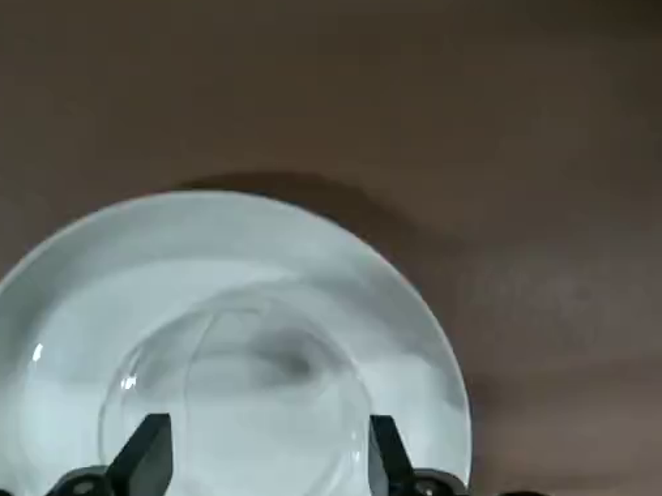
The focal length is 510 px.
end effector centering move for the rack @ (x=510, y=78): not in frame
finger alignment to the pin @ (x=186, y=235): not in view
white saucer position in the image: (x=22, y=341)
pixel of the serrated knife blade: no serrated knife blade visible
